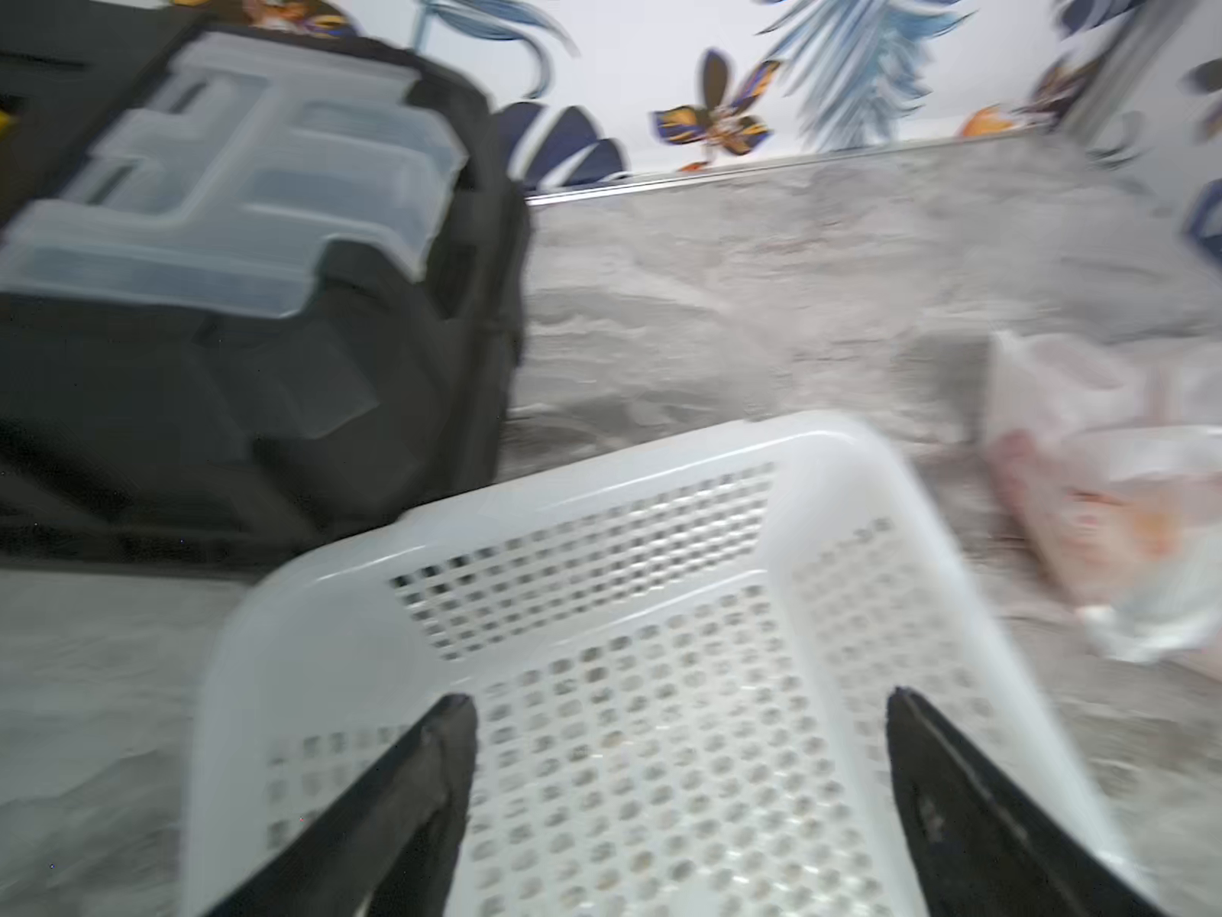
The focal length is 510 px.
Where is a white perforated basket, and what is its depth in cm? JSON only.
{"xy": [681, 606], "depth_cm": 28.8}
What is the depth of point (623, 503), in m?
0.206
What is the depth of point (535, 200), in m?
0.457
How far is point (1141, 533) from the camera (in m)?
0.267
